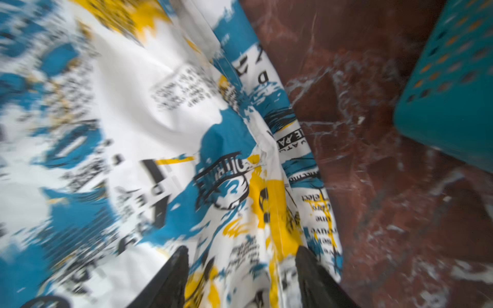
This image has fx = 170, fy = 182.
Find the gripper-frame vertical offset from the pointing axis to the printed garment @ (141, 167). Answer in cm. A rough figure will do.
3 up
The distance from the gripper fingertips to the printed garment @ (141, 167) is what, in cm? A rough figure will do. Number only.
8
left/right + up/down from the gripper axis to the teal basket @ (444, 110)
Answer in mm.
111 to the right, then 65 up
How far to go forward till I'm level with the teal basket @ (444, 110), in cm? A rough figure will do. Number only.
3
